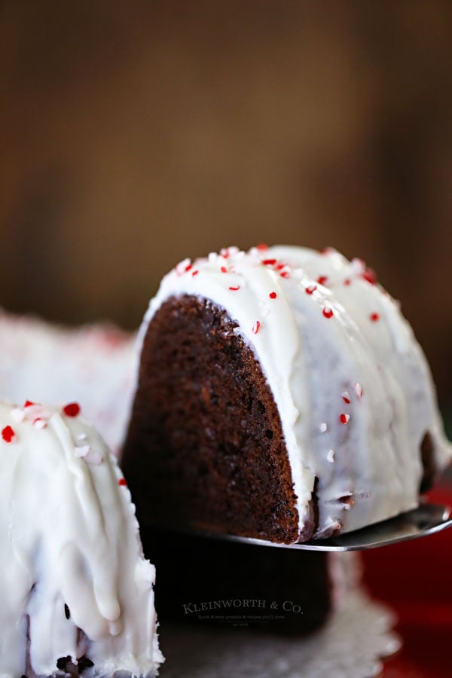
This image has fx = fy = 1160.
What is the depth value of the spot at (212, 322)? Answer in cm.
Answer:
36.9
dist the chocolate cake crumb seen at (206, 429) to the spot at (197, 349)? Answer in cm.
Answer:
2.7
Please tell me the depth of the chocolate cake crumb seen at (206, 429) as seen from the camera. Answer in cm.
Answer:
38.1
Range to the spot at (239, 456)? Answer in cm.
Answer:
36.9
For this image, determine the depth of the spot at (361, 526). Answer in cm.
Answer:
36.2
